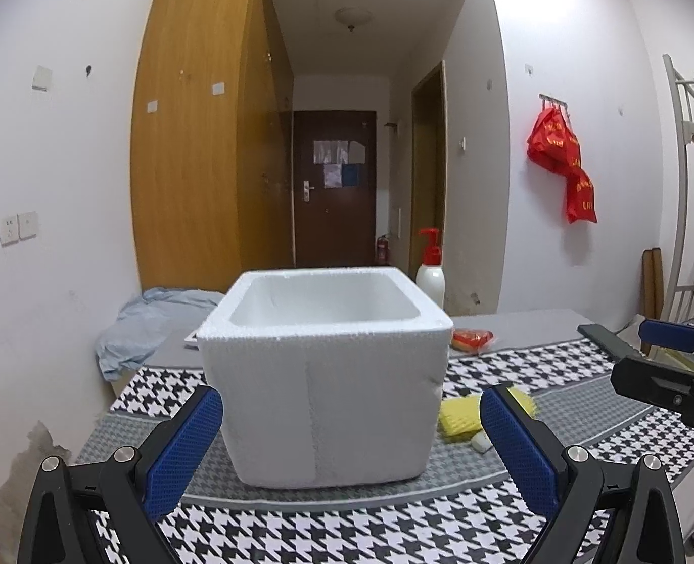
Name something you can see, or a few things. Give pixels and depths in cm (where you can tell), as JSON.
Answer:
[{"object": "white foam box", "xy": [327, 389], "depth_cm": 20.1}, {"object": "pale blue cloth", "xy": [145, 323], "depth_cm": 111.1}, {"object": "net", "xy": [459, 415]}]

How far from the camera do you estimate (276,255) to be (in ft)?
8.283

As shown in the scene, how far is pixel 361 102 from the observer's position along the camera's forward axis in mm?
3470

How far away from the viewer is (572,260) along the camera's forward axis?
1411 mm

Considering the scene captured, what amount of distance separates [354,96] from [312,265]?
2274 mm

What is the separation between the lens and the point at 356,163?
12.095 ft

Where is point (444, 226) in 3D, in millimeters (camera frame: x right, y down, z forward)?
(694, -401, 2128)

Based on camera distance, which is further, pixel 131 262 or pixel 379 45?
pixel 379 45

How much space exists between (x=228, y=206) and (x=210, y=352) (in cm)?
128.6

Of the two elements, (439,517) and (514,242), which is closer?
(439,517)

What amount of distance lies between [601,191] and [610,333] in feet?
4.597

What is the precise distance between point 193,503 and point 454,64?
2374mm

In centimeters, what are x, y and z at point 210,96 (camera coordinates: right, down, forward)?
(-63.1, -86.6, 116.1)

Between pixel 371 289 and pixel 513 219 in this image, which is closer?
pixel 371 289

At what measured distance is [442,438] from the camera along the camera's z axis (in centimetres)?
29.7

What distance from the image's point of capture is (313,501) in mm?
224

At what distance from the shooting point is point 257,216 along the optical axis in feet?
5.823

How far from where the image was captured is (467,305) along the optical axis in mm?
1807
